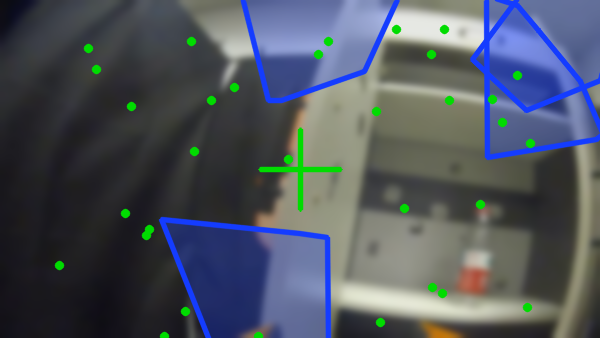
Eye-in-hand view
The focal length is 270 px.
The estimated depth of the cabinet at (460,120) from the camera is 52.0 centimetres.
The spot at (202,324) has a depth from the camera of 92.9 centimetres.
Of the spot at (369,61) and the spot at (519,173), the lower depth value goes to the spot at (369,61).
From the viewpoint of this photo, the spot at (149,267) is 75.3 centimetres away.
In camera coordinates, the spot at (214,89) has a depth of 111.8 centimetres.
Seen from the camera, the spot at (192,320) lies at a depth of 90.8 centimetres.
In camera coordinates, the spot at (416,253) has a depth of 60.5 centimetres.
